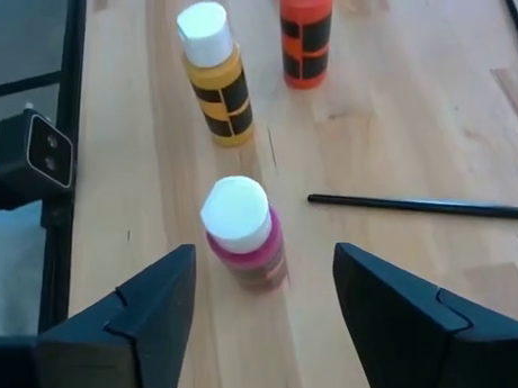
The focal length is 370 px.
- To set a block down between the orange bottle at (x=305, y=42) and the yellow bottle at (x=216, y=74) in the image, which side of the orange bottle at (x=305, y=42) should it go on, right or left? Answer in JSON.
- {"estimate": "left"}
- Would the horizontal pixel coordinate of the centre be larger than that of the dark-handled paintbrush? Answer in JSON.
- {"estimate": "no"}
- Which way does the dark-handled paintbrush slide in the picture if it's pulled toward the orange bottle at (x=305, y=42), left or right? Answer in JSON.
- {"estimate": "left"}
